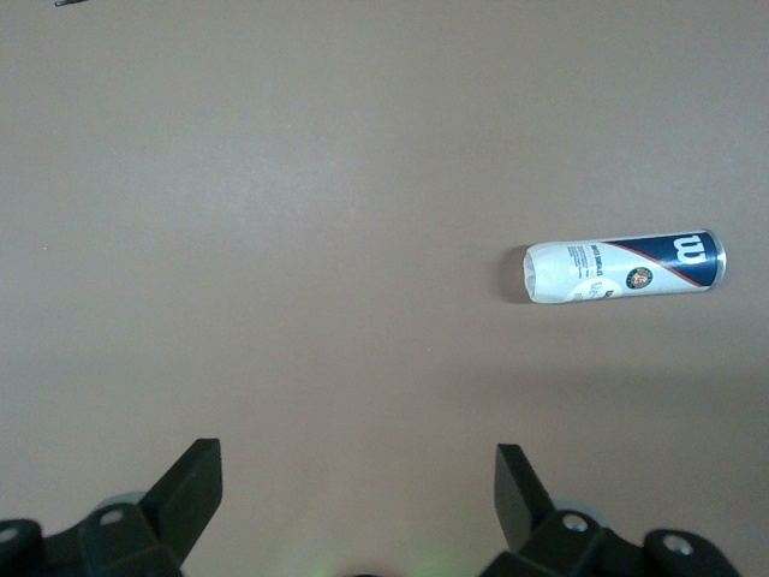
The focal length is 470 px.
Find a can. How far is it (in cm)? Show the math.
Location: (677, 261)
Edge pixels: (523, 275), (725, 258)
Size in the image = √((725 − 523)² + (275 − 258)²) = 203 px
Real size ≈ 22.6 cm
Depth = focal length × real size ÷ size in the image = 470 × 22.6 ÷ 203 = 52.3 cm
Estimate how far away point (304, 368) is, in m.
0.64
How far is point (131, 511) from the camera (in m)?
0.10
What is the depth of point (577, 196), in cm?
60.0
